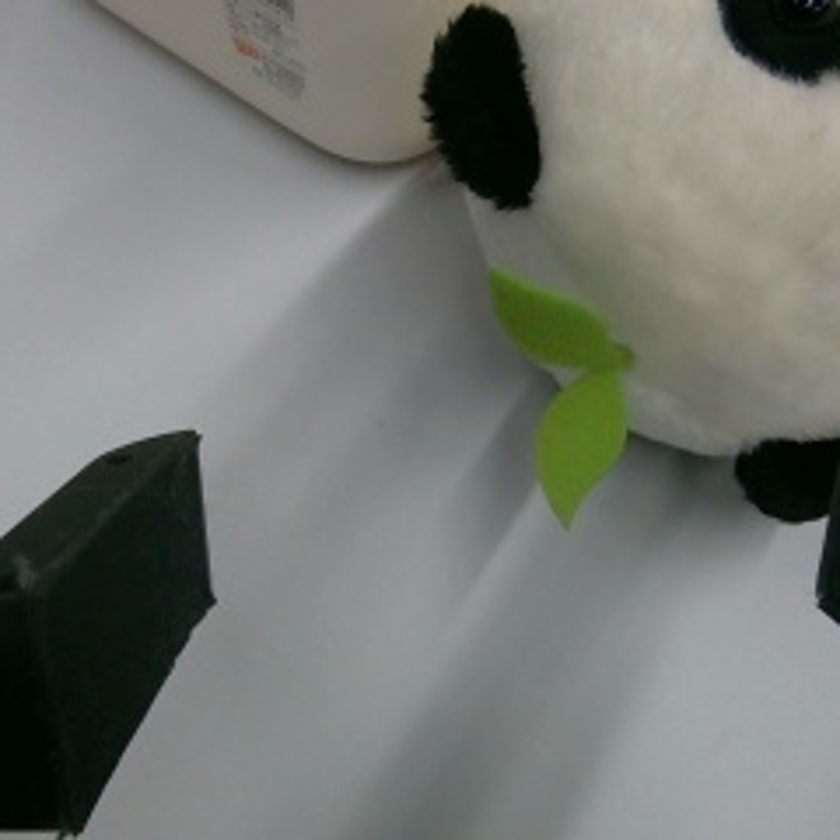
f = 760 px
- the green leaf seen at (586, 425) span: 1.1 inches.
